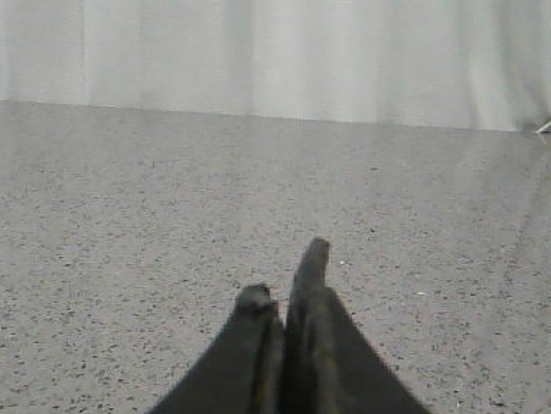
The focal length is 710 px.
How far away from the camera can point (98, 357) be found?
0.316 meters

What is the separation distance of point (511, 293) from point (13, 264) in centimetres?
27.8

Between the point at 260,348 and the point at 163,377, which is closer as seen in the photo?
the point at 260,348

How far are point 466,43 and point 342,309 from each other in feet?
2.354

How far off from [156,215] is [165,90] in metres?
0.336

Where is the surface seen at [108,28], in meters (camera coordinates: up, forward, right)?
(0.193, 0.764, -0.180)

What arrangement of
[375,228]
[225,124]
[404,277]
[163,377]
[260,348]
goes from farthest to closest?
[225,124]
[375,228]
[404,277]
[163,377]
[260,348]

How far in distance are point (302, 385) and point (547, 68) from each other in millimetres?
750

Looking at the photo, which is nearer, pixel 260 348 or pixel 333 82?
pixel 260 348

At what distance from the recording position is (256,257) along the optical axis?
16.75 inches

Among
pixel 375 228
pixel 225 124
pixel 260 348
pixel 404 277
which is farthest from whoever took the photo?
pixel 225 124

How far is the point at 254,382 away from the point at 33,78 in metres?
0.767

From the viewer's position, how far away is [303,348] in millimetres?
103

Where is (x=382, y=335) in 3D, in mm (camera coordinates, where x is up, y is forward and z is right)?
(-62, 346, 52)

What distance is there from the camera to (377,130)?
2.516 ft

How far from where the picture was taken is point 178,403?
0.082 metres

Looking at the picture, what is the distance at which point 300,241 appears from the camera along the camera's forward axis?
0.453m

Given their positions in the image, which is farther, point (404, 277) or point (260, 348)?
point (404, 277)

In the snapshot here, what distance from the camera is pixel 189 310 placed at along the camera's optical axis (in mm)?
360

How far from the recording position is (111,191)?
1.734ft

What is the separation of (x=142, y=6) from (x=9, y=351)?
517mm

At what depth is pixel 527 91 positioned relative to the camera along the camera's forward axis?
78.5 centimetres

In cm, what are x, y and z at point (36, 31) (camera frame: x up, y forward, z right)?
(19.1, 76.9, -25.8)
